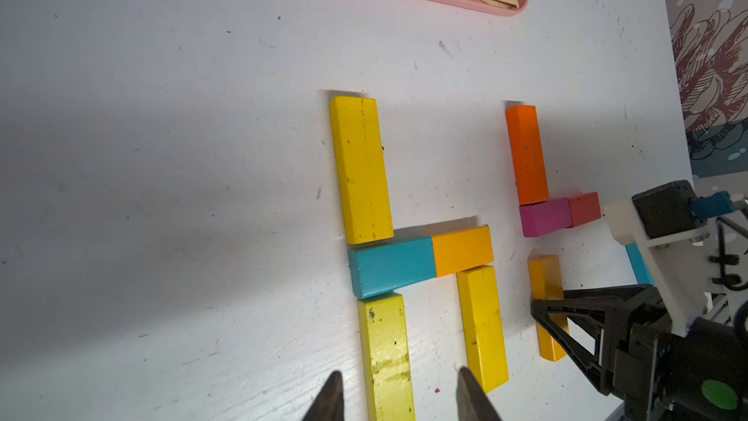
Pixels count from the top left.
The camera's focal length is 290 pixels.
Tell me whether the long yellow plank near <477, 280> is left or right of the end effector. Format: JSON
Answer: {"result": "right"}
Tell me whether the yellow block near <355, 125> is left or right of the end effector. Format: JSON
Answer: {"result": "left"}
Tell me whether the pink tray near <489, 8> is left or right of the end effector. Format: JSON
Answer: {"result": "right"}
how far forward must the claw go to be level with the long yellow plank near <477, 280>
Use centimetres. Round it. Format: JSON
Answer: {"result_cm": 12}
